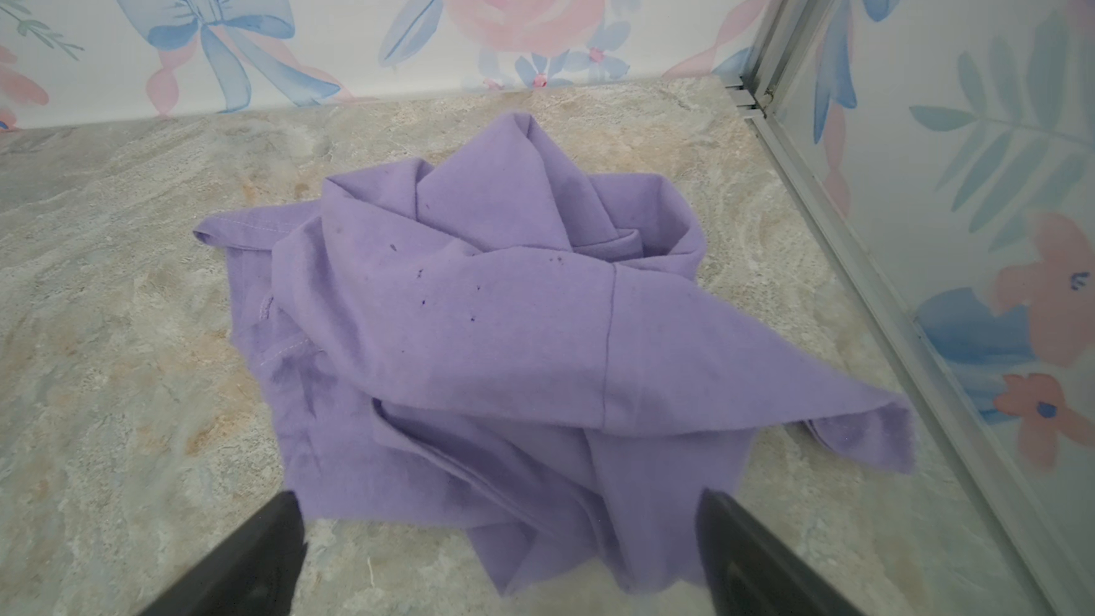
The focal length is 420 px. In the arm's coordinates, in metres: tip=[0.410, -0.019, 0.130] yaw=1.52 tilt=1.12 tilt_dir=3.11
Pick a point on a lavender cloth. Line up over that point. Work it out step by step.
Lavender cloth: pixel (509, 379)
Where the gripper would land: (509, 565)
Error right in the image ~ 0.002 m
Error up in the image ~ 0.050 m
Image right, in the arm's axes = (cos(yaw), sin(yaw)) = (cos(1.52), sin(1.52)) = (0.051, 0.999)
Image up, in the arm's axes = (-sin(yaw), cos(yaw)) = (-0.999, 0.051)
Move = error right * image right + error up * image up = 0.002 * (0.051, 0.999) + 0.050 * (-0.999, 0.051) = (-0.050, 0.005) m
New position = tip + move = (0.410, -0.019) + (-0.050, 0.005) = (0.360, -0.014) m
Distance to move = sqrt((-0.050)**2 + 0.005**2) = 0.050 m
Already lined up (within 0.02 m)? 0.050 >= 0.02, so no
